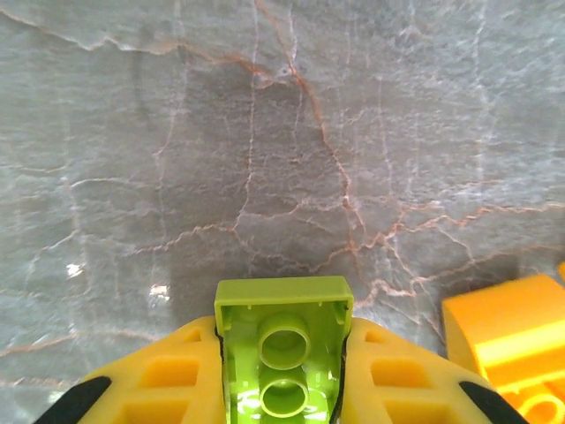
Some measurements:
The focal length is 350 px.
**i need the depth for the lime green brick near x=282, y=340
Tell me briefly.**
The camera sees the lime green brick near x=282, y=340 at a depth of 3.3in.

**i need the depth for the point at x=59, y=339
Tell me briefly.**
The camera sees the point at x=59, y=339 at a depth of 3.9in.

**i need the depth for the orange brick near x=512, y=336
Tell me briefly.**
The camera sees the orange brick near x=512, y=336 at a depth of 3.5in.

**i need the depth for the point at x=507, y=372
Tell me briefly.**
The camera sees the point at x=507, y=372 at a depth of 3.6in.

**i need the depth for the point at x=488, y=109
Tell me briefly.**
The camera sees the point at x=488, y=109 at a depth of 3.6in.

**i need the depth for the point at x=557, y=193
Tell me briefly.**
The camera sees the point at x=557, y=193 at a depth of 3.9in.

